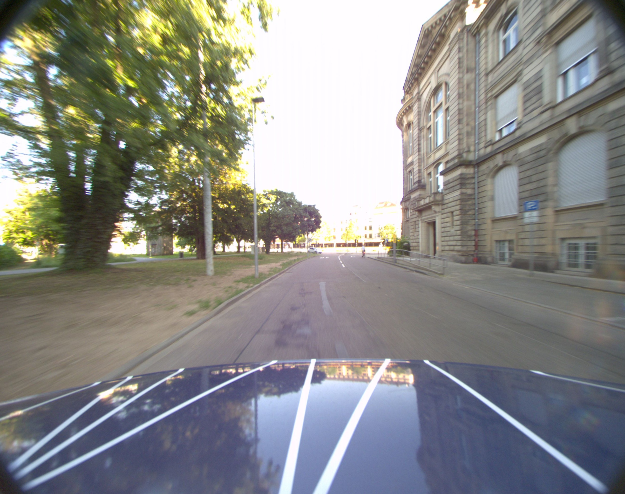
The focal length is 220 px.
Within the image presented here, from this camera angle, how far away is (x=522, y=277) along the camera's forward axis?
10.2 metres

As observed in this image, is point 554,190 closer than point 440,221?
Yes

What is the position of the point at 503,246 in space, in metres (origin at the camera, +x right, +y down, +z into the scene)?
(11.10, -0.19, 12.87)

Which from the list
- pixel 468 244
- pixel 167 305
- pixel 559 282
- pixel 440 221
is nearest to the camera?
pixel 167 305

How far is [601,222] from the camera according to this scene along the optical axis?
8.40m

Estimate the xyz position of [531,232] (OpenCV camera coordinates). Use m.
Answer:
(10.77, -0.81, 10.84)

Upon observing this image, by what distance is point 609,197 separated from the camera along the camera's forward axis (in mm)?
7935

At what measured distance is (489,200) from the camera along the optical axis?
1358 centimetres

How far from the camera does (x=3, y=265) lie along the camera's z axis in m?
17.6

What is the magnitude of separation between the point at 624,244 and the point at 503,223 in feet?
17.6

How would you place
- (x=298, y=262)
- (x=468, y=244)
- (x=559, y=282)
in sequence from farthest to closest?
(x=298, y=262), (x=468, y=244), (x=559, y=282)

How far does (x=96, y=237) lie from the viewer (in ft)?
29.5

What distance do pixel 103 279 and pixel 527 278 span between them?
58.6 ft

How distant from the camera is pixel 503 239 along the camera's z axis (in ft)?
41.6

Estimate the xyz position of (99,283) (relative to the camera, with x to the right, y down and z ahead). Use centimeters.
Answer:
(-788, 124, 809)

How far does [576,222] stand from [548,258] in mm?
1776

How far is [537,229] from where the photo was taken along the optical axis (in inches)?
416

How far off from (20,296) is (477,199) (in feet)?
69.2

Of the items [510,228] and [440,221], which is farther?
[440,221]

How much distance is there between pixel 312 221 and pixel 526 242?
82.1ft

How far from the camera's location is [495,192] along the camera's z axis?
13.4 m

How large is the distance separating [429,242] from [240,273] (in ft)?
52.1

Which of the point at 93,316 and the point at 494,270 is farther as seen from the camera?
the point at 494,270
